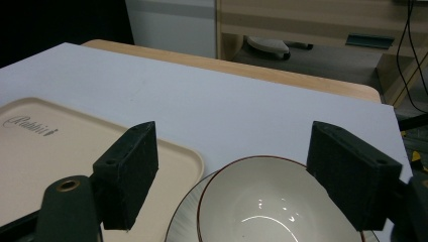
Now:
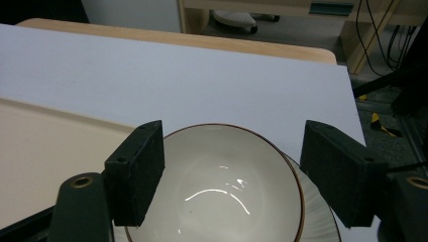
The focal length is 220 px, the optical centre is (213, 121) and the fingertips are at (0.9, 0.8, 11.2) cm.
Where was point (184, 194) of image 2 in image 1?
[237, 218]
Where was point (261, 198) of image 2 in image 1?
[313, 231]
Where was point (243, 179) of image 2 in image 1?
[294, 211]
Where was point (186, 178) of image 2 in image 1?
[239, 204]
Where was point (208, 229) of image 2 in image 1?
out of view
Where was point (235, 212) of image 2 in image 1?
[286, 241]
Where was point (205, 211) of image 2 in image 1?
[256, 236]
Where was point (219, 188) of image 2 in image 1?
[270, 215]
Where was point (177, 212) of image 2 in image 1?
[230, 234]
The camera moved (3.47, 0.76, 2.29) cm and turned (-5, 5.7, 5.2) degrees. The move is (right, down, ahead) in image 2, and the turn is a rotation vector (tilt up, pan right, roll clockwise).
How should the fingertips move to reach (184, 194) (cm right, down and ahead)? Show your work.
Same point in image 1: (237, 218)
Lens distortion: small
With the camera's turn undone = (237, 218) rotated by (5, -5.7, -5.2) degrees = (222, 194)
Parallax in x = 222 - 184 = 38 px
Pixels from centre = 222 - 213 = 9 px
Depth = (focal length * move right - pixels from centre * move ahead) / parallax = (220 * 3.47 - 9 * 2.29) / 38 = (763.4 - 20.61) / 38 = 742.79 / 38 = 19.5 cm
Right of the camera = (x - centre x) * depth / focal length = (184 - 213) * 19.5 / 220 = -2.6 cm
Down from the camera = (y - centre y) * depth / focal length = (194 - 121) * 19.5 / 220 = 6.5 cm
Offset = (right, down, depth) - fingertips = (-2.6, 6.5, 19.5) - (0.9, 0.8, 11.2) = (-3.5, 5.7, 8.3) cm
Between the fingers? no
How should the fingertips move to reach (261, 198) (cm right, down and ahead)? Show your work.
Same point in image 1: (313, 231)
Lens distortion: small
With the camera's turn undone = (313, 231) rotated by (5, -5.7, -5.2) degrees = (293, 196)
Parallax in x = 293 - 261 = 32 px
Pixels from centre = 293 - 213 = 80 px
Depth = (focal length * move right - pixels from centre * move ahead) / parallax = (220 * 3.47 - 80 * 2.29) / 32 = (763.4 - 183.2) / 32 = 580.2 / 32 = 18.1 cm
Right of the camera = (x - centre x) * depth / focal length = (261 - 213) * 18.1 / 220 = 3.9 cm
Down from the camera = (y - centre y) * depth / focal length = (198 - 121) * 18.1 / 220 = 6.3 cm
Offset = (right, down, depth) - fingertips = (3.9, 6.3, 18.1) - (0.9, 0.8, 11.2) = (3.0, 5.5, 6.9) cm
Between the fingers? no
